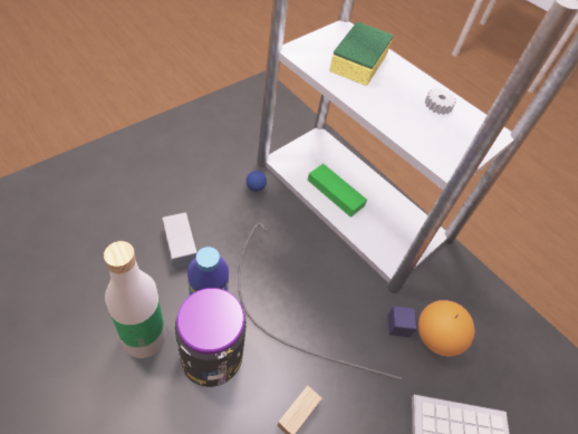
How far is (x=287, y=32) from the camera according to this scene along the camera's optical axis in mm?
2208

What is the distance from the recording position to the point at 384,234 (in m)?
0.84

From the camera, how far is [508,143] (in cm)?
64.2

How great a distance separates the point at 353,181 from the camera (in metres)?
0.90

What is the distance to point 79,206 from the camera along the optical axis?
81.3 centimetres

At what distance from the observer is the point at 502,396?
28.06 inches

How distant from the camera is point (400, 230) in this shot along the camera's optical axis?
84.5 centimetres

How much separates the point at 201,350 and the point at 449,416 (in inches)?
13.98

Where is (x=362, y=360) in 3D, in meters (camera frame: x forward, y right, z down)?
(0.718, 0.107, 0.209)

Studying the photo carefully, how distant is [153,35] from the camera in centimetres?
208.1

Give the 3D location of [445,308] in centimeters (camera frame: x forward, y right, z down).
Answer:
(70.4, 22.6, 13.1)

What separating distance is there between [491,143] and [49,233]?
667 mm

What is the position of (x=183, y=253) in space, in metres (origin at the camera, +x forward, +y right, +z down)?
(0.746, -0.163, 0.056)

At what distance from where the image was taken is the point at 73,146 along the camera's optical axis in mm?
1663

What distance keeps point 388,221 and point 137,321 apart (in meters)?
0.46

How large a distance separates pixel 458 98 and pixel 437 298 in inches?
12.63
